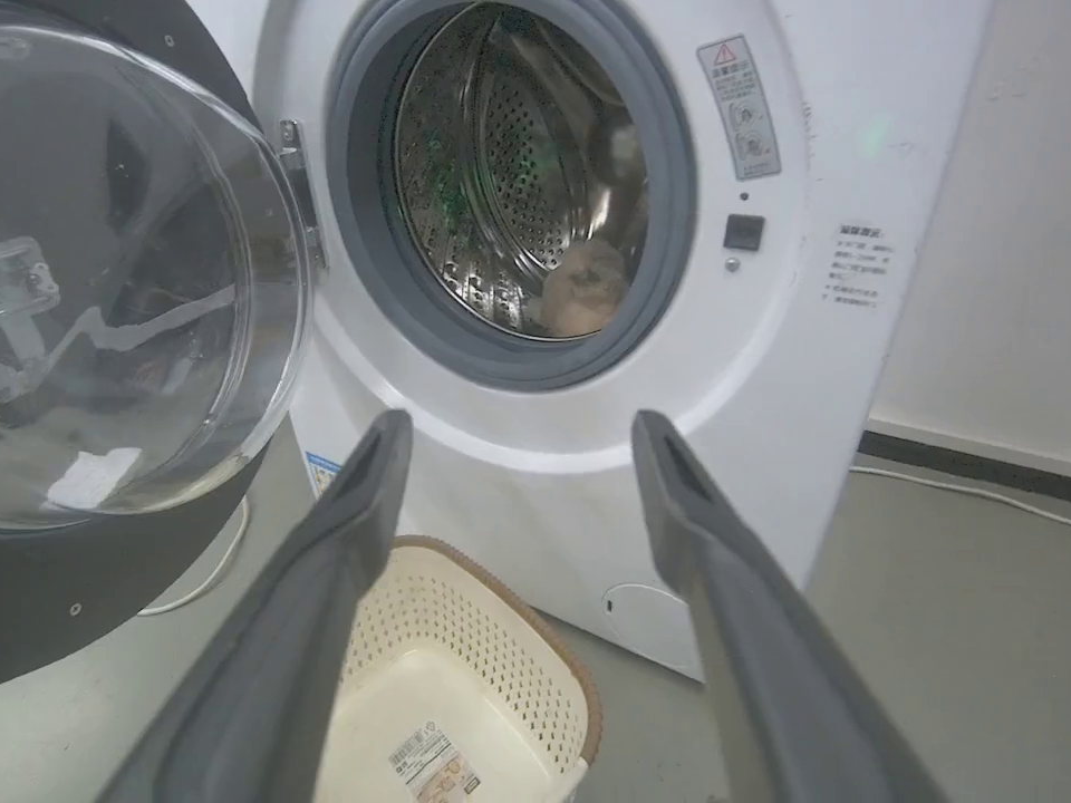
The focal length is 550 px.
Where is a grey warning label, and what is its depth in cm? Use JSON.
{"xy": [737, 107], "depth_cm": 32.1}
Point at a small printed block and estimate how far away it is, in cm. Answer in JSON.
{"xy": [861, 265], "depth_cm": 31.0}
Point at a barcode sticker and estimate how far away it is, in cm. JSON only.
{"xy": [435, 763], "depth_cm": 52.6}
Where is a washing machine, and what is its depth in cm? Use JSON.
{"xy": [579, 481], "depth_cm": 50.6}
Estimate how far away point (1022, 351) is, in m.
0.718
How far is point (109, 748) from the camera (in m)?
0.549
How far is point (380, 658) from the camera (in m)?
0.613
